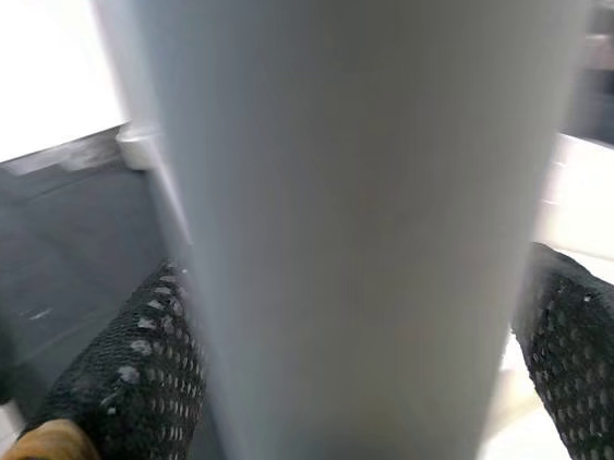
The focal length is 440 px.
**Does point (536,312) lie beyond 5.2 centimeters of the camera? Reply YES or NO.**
YES

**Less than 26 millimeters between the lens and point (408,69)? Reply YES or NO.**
NO

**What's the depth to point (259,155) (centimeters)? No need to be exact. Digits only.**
5

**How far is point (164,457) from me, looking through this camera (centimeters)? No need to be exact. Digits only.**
6

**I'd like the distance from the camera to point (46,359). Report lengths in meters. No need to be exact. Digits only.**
0.28

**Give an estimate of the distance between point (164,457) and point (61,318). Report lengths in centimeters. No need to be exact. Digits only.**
29

